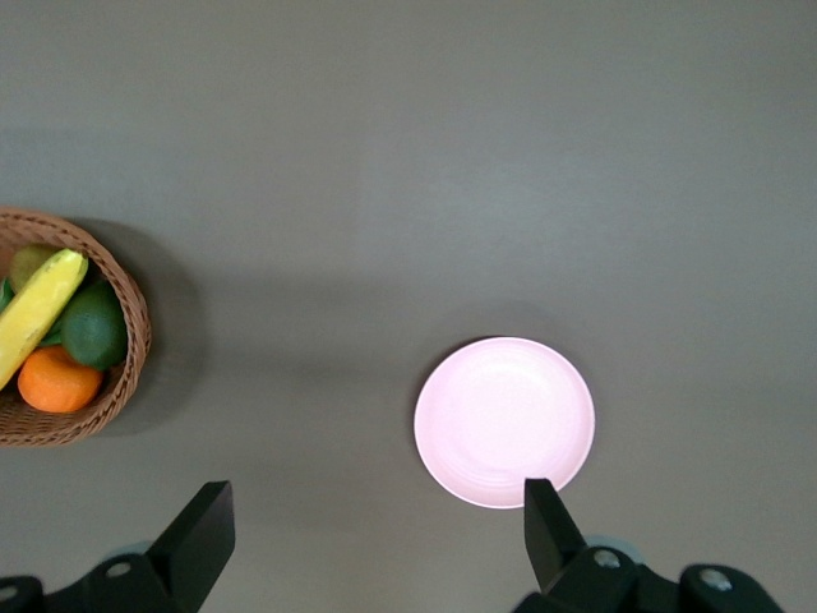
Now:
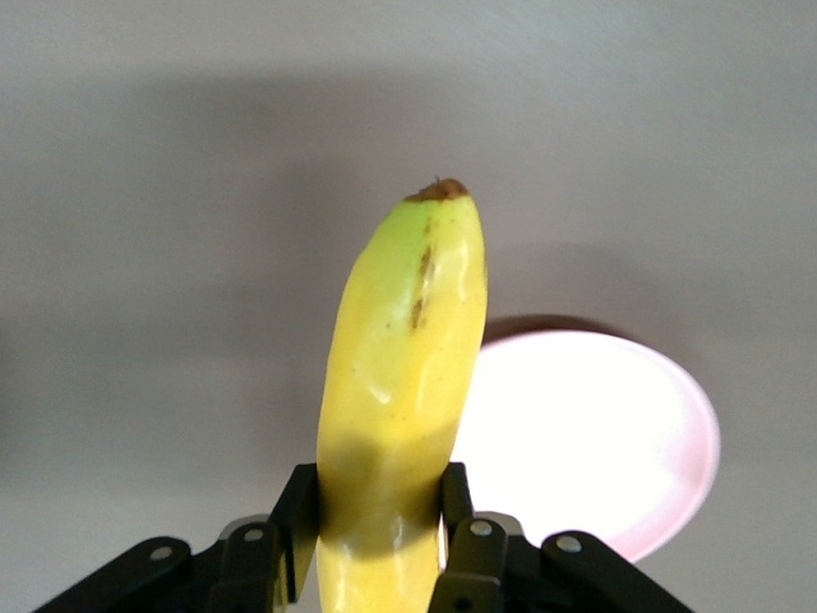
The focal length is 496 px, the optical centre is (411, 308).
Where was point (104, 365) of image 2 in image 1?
[273, 341]
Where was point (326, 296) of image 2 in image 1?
[397, 314]
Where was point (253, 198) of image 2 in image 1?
[371, 262]
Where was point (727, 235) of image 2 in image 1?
[591, 302]
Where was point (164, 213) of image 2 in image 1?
[328, 265]
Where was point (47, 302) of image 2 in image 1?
[257, 303]
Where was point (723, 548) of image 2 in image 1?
[613, 505]
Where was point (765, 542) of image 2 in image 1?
[638, 502]
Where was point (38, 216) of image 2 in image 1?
[269, 260]
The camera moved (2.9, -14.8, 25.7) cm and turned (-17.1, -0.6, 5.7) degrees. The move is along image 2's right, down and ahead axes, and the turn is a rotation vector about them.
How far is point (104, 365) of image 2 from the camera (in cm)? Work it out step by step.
Same point in image 1: (273, 341)
Lens distortion: small
Without the rotation = (273, 341) rotated by (17.1, 0.6, -5.7) degrees = (272, 205)
Disparity in x = 272 - 104 = 168 px
Pixels from centre = 272 - 411 = -139 px
Depth = (focal length · move right - pixels from centre · move ahead) / disparity = (496 · 2.9 - (-139) · 25.7) / 168 = (1438.4 - (-3572.3)) / 168 = 5010.7 / 168 = 29.8 cm
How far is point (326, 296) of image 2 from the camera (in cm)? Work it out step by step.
Same point in image 1: (397, 314)
Lens distortion: small
Without the rotation = (397, 314) rotated by (17.1, 0.6, -5.7) degrees = (395, 163)
Disparity in y = 163 - 296 = -133 px
Pixels from centre = 163 - 308 = -145 px
Depth = (focal length · move down - pixels from centre · move ahead) / disparity = (496 · (-14.8) - (-145) · 25.7) / (-133) = (-7340.8 - (-3726.5)) / (-133) = -3614.3 / (-133) = 27.2 cm
